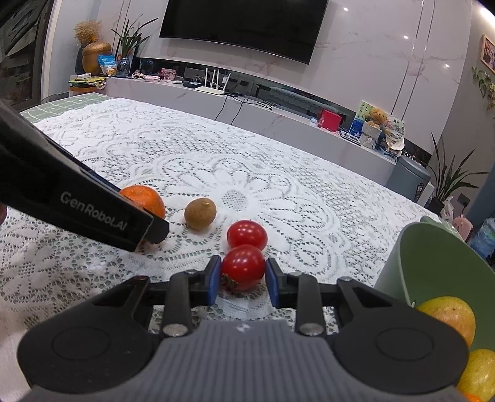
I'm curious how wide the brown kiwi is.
0.030 metres.
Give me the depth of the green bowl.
0.154 metres.
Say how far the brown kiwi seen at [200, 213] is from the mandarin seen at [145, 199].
0.049 metres.
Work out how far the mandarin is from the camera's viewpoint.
0.156 metres.
